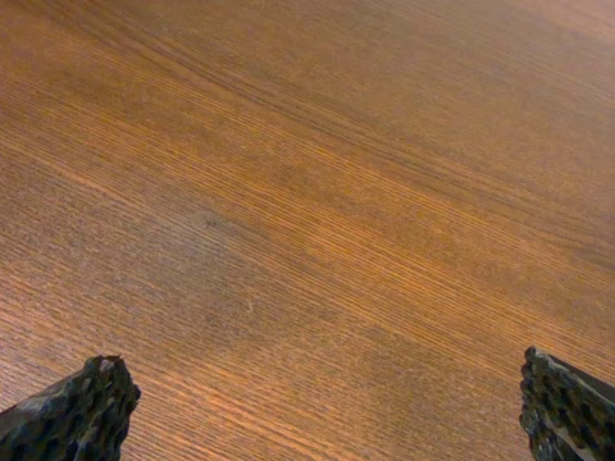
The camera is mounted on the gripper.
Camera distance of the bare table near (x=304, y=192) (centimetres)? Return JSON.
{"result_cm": 24.7}
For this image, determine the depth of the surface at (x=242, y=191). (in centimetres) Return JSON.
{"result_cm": 24.2}
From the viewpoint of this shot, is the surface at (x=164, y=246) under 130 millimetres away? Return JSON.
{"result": false}
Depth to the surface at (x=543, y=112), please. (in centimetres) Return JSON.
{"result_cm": 31.8}
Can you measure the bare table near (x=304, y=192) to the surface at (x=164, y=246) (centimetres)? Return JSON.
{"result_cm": 8.3}
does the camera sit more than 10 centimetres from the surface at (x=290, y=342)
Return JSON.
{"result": true}
